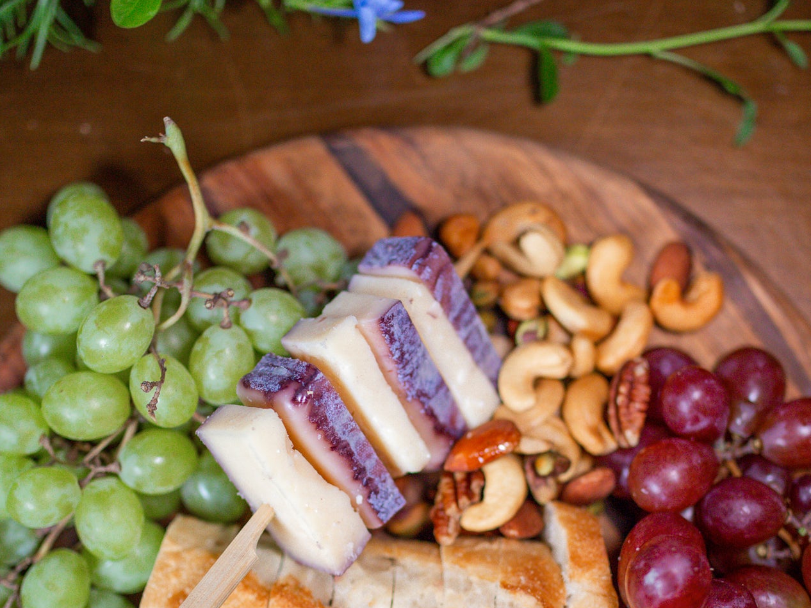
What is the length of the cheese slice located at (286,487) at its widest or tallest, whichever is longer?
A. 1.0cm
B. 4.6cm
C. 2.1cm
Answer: B
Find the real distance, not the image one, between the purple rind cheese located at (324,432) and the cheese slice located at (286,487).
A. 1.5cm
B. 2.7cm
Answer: A
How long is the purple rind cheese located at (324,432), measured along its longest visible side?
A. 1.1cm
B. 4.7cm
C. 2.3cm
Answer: B
